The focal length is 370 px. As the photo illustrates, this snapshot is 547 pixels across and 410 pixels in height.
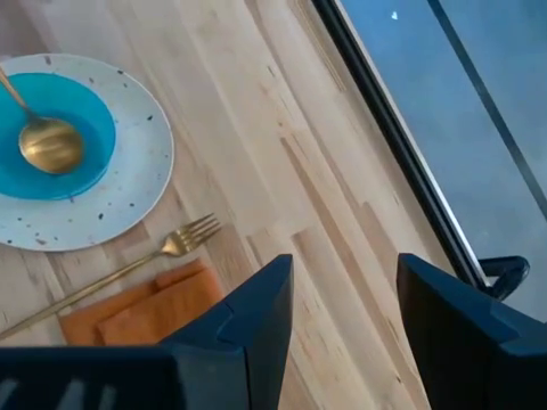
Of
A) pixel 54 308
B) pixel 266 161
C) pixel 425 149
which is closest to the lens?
pixel 54 308

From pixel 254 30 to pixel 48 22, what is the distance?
234mm

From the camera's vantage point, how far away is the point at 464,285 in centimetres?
7.9

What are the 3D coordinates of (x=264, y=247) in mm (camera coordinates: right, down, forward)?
(-8, 49, 429)

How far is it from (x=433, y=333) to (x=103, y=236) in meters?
0.368

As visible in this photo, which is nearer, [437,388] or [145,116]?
[437,388]

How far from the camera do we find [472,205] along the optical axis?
173.3 cm

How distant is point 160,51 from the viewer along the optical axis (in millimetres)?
459

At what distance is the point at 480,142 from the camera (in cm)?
184.0

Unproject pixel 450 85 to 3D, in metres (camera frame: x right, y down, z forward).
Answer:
(0.950, -0.640, 1.885)

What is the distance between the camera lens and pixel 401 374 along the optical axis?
43.1 cm

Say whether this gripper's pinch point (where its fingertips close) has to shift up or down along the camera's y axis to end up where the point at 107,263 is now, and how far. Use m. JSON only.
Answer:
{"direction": "down", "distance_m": 0.040}

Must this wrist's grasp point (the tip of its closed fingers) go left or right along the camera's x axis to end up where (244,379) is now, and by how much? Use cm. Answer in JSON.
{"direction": "left", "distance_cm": 2.7}

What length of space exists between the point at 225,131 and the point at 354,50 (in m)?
0.227

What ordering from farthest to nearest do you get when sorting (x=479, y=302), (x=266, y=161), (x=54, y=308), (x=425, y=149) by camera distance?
(x=425, y=149) → (x=266, y=161) → (x=54, y=308) → (x=479, y=302)

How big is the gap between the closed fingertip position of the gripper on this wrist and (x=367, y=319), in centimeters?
36.3

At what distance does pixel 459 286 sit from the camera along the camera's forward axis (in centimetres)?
7.8

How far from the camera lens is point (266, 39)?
501 millimetres

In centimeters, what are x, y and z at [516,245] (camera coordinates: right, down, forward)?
(123.0, 20.5, 173.9)

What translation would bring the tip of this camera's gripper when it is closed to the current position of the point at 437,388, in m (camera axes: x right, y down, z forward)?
(0.013, 0.022, -0.030)

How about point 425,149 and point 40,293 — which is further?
point 425,149

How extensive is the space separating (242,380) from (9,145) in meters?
0.425

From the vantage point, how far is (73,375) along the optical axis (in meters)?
0.038

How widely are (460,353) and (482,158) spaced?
6.767 ft

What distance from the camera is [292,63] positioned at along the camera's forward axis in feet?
1.646

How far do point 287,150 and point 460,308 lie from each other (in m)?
0.409

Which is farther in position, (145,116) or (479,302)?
(145,116)
